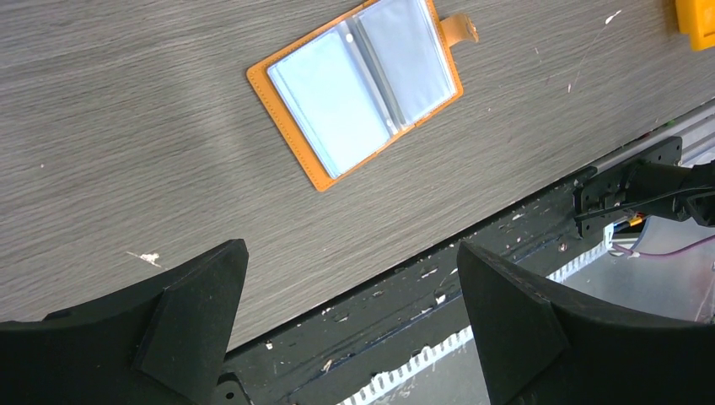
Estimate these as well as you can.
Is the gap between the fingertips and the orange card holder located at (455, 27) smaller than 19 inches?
Yes
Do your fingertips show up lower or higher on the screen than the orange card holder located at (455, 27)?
Lower
